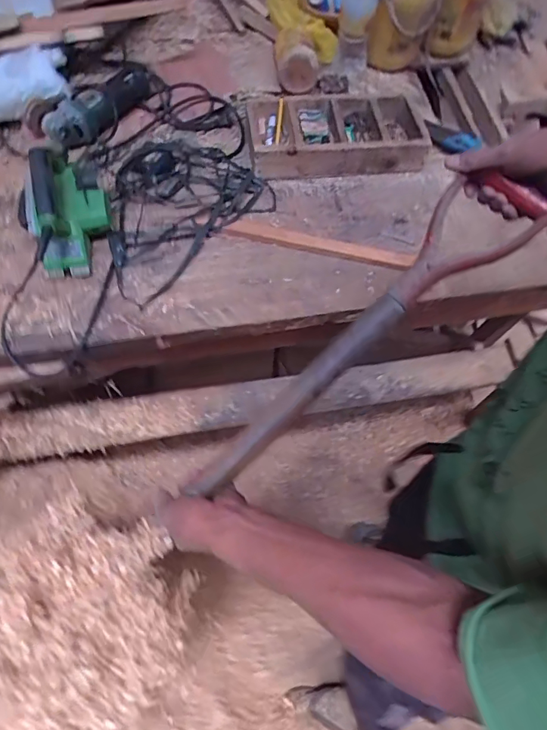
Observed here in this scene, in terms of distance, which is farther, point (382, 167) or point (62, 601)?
point (382, 167)

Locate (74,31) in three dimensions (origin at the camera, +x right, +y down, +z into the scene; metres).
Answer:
(-0.409, -0.685, 0.955)

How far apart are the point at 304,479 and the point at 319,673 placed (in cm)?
50.0

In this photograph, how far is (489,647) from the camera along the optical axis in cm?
26.2

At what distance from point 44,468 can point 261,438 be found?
0.831 meters

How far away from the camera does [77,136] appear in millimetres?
944

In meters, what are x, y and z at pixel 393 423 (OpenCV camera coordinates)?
(0.375, 0.181, 1.448)

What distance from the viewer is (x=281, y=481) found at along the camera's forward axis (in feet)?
4.704

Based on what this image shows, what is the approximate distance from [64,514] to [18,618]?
0.128m

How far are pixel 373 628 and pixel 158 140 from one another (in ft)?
3.337

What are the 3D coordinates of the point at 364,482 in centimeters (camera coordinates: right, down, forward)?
(27.8, 36.0, 141.8)

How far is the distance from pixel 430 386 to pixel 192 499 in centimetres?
85.6

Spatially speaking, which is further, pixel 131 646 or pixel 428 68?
pixel 428 68

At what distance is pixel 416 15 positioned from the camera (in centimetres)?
106.6

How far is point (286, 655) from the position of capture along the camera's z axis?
122.0 cm

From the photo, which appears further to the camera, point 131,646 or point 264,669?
point 264,669

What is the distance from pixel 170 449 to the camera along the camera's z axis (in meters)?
1.413

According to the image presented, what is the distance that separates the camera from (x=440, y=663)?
1.017 feet

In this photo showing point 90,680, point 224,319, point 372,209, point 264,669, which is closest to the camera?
point 90,680

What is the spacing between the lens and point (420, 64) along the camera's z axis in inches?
47.50

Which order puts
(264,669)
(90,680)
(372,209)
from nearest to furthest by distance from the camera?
1. (90,680)
2. (372,209)
3. (264,669)

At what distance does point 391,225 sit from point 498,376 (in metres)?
0.545

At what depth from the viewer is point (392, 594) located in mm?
357
